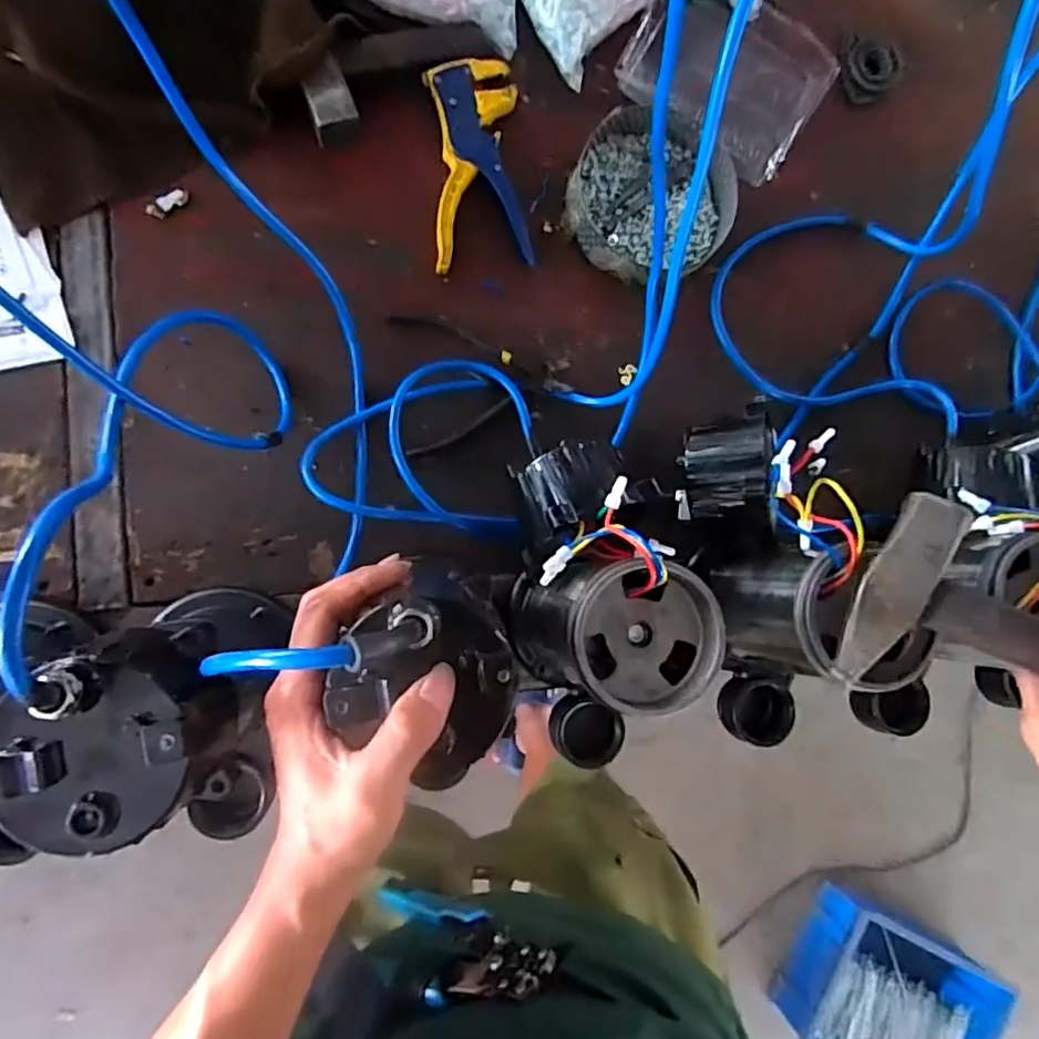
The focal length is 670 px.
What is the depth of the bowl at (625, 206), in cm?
56.7
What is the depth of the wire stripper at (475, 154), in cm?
54.9
